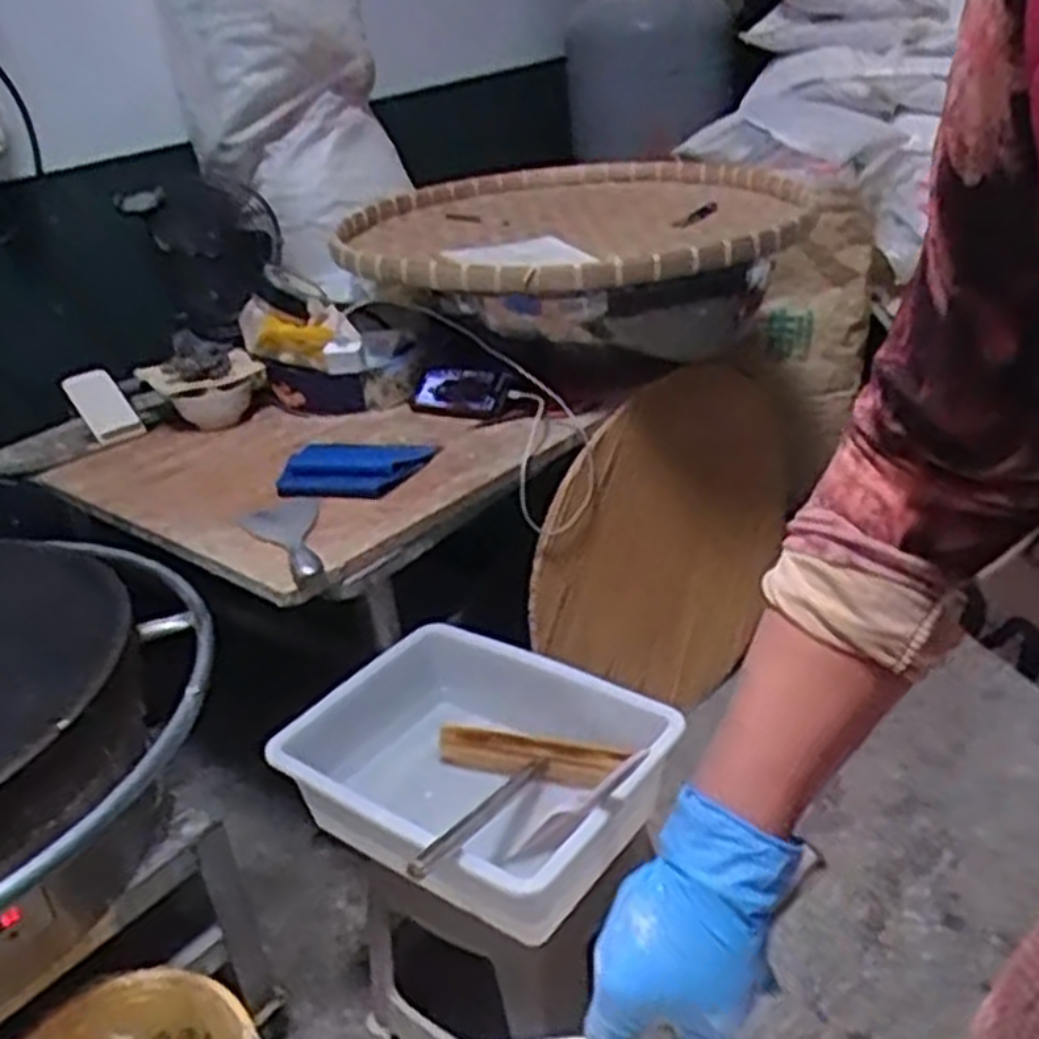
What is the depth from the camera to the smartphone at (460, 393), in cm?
150.4
